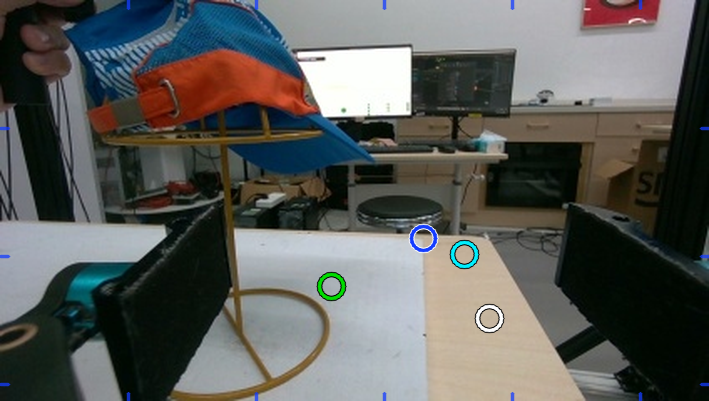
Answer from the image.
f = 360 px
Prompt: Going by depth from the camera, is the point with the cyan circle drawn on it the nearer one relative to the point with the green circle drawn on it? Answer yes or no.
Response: No

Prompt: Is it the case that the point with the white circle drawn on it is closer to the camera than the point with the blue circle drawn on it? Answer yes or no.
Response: Yes

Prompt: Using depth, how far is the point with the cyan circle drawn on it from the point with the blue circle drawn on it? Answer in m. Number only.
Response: 0.08

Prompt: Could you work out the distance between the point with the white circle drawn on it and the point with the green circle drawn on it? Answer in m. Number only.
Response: 0.17

